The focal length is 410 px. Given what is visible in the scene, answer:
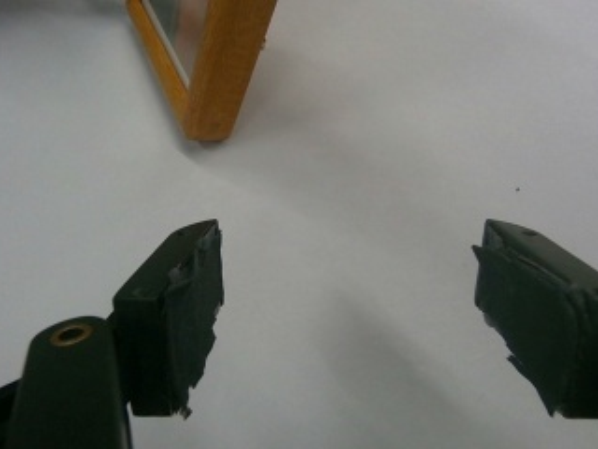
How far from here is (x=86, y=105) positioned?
211 millimetres

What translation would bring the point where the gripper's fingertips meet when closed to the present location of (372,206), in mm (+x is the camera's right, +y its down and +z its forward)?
(18, -14, 59)

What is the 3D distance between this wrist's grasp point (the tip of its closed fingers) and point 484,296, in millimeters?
37

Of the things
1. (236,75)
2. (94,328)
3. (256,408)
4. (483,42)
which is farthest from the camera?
(483,42)

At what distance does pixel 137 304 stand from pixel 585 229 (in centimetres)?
17.4

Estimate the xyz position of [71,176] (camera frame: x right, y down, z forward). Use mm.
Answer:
(-101, -21, 185)

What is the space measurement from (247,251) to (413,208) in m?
0.071

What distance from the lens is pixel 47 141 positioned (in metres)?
0.198

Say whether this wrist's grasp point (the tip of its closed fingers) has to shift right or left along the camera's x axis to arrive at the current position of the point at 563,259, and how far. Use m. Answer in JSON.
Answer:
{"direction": "right", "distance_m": 0.038}

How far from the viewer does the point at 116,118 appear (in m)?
0.205

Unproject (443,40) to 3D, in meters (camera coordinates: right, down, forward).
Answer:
(0.085, -0.107, 0.232)

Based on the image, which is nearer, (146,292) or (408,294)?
(146,292)

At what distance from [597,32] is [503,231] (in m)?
0.228

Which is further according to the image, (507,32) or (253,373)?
(507,32)

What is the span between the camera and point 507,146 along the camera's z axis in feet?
0.613

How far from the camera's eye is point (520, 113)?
19.9cm

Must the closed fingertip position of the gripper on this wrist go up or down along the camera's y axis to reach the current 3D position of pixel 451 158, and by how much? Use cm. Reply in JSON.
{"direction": "up", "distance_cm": 3.7}

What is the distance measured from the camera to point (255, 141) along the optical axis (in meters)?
0.193

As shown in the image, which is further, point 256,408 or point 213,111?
point 213,111

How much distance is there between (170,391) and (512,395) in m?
0.114

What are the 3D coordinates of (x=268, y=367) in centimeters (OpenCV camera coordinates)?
(-1.0, 4.9, 13.8)

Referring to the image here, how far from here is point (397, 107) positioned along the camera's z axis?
0.202 metres

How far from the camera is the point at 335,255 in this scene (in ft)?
0.524

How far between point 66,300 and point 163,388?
10.4cm

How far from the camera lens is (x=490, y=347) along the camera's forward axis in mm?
139

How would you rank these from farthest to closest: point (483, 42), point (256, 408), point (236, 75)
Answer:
point (483, 42)
point (236, 75)
point (256, 408)

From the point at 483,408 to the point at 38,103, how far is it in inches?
9.58
